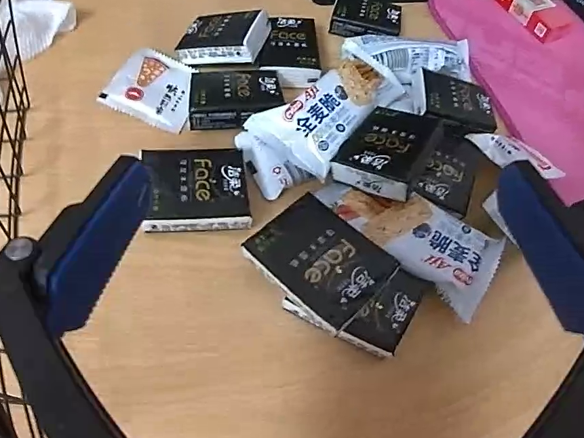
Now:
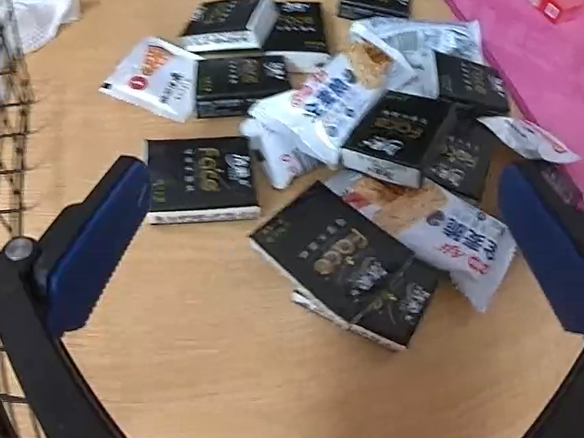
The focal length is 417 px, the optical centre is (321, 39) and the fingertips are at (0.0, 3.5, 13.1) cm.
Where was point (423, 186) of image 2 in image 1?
[410, 199]
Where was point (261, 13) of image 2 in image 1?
[255, 28]
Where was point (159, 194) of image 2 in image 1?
[154, 202]
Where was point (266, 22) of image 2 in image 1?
[259, 37]
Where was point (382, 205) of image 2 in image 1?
[370, 218]
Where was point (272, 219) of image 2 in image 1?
[263, 228]
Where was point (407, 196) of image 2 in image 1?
[394, 209]
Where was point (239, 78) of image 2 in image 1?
[233, 92]
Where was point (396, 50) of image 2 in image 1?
[386, 67]
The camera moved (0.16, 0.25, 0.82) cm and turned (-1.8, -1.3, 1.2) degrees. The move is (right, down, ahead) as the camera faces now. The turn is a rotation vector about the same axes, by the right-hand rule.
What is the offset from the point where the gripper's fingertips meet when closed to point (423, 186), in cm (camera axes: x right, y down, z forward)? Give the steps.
Match in image 1: (410, 199)
Lens distortion: too large to triangulate
Depth ~ 21.8 cm
Right of the camera ~ 5.7 cm
Down from the camera ~ 8.2 cm
Offset = (right, down, depth) - fingertips = (5.7, 8.2, 21.8) - (0.0, 3.5, 13.1) = (5.7, 4.7, 8.7) cm
Would closing now pinch that exact spot? no
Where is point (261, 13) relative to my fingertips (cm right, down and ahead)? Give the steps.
Match in image 1: (255, 28)
Lens distortion: small
Without the rotation = (255, 28) rotated by (1.8, 1.3, -1.2) degrees = (264, 16)
Parallax in x = 264 - 261 = 3 px, too small to triangulate
Depth ~ 29.6 cm
Right of the camera = (x - centre x) * depth / focal length = (261 - 321) * 29.6 / 417 = -4.3 cm
Down from the camera = (y - centre y) * depth / focal length = (13 - 39) * 29.6 / 417 = -1.8 cm
Offset = (right, down, depth) - fingertips = (-4.3, -1.8, 29.6) - (0.0, 3.5, 13.1) = (-4.3, -5.3, 16.5) cm
Would closing now pinch that exact spot? no
